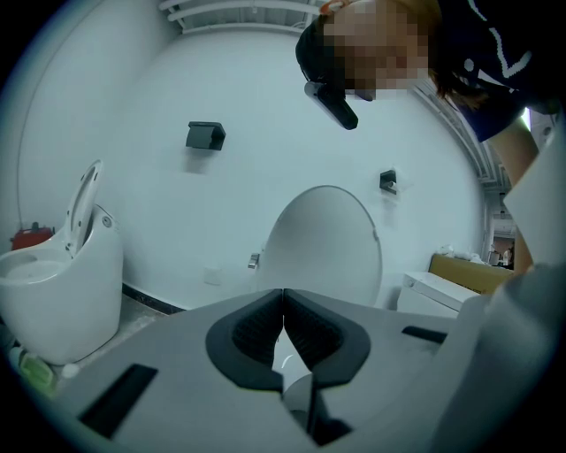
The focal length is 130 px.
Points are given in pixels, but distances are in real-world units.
| point (375, 257) to point (215, 300) dist | 79.7 cm |
| point (172, 274) to point (370, 204) dist | 128.4 cm |
| point (266, 155) to point (245, 183) dist | 19.6 cm |
| point (375, 257) distance from viewpoint | 37.1 cm |
| point (172, 274) z distance from camera | 62.0 cm |
